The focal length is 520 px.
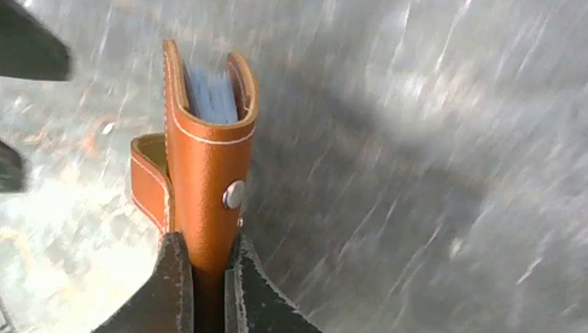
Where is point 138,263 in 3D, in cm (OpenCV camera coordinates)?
(-7.2, 4.5, 23.3)

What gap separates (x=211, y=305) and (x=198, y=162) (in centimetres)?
2.9

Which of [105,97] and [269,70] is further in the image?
[105,97]

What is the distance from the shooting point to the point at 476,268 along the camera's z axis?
6.11 inches

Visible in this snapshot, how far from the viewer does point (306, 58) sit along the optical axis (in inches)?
7.38

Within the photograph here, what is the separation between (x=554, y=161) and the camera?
146mm

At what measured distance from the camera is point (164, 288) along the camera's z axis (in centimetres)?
9.7

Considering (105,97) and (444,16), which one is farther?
(105,97)

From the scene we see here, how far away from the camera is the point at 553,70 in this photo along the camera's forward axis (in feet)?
0.483

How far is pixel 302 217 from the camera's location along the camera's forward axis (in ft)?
0.611

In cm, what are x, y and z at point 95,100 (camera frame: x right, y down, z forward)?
(-10.0, -3.3, 25.4)

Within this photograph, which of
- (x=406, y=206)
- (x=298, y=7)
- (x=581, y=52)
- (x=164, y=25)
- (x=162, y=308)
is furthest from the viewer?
(x=164, y=25)

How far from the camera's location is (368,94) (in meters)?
0.174

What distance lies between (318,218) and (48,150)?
17.4cm

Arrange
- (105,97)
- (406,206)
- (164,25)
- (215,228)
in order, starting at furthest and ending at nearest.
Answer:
1. (105,97)
2. (164,25)
3. (406,206)
4. (215,228)

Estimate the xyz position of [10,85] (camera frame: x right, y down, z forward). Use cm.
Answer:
(-17.4, -5.1, 30.1)

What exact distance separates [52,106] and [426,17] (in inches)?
8.06

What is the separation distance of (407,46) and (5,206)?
259 millimetres

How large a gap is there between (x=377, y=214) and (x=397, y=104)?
35mm

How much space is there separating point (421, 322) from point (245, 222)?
73 mm

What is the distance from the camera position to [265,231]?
0.639ft

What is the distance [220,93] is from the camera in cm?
12.5

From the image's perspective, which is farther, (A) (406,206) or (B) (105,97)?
(B) (105,97)
